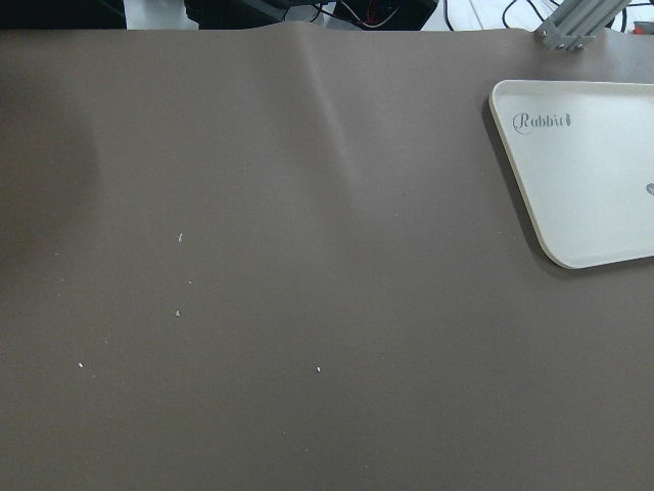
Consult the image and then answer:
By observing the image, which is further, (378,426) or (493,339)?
(493,339)

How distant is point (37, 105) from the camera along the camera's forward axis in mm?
373

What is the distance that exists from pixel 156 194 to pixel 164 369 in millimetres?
136

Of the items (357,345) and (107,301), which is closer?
(107,301)

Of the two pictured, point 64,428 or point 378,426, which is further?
point 378,426

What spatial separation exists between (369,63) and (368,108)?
0.057 meters

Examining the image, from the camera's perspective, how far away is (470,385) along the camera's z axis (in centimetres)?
39.9

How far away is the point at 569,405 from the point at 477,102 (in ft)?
1.044

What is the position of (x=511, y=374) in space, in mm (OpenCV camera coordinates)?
(160, 110, 414)

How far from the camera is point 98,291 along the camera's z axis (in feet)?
1.111

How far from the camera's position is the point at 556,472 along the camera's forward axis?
0.395 meters

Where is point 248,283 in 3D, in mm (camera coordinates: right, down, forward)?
(-62, 28, 373)

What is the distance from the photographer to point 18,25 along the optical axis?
391mm

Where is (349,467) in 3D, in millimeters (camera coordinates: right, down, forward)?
(16, 160, 347)

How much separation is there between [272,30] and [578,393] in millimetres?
447

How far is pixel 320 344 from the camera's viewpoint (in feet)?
1.224

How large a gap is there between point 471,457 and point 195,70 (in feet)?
1.325

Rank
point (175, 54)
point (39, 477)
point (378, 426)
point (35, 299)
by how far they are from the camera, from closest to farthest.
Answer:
point (39, 477), point (35, 299), point (378, 426), point (175, 54)

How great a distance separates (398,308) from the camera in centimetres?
40.4

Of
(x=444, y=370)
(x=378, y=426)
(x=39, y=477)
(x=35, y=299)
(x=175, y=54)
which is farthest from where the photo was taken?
(x=175, y=54)

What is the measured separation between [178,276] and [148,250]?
3.0 centimetres

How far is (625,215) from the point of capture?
1.725 feet

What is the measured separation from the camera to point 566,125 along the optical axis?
0.548 m
